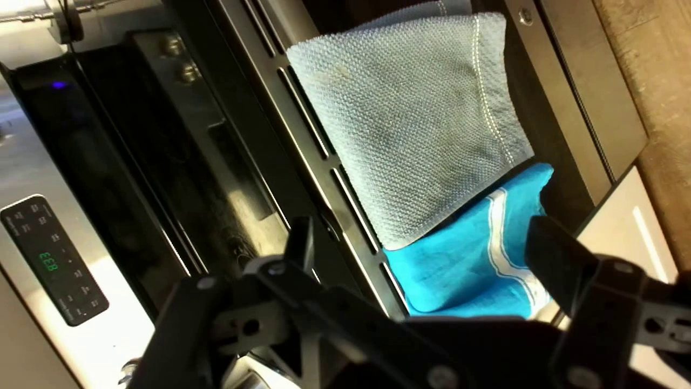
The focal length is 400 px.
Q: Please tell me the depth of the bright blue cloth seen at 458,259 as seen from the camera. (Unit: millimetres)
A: 444 mm
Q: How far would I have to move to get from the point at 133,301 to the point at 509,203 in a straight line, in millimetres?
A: 724 mm
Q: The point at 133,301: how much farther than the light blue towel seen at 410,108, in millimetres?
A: 387 mm
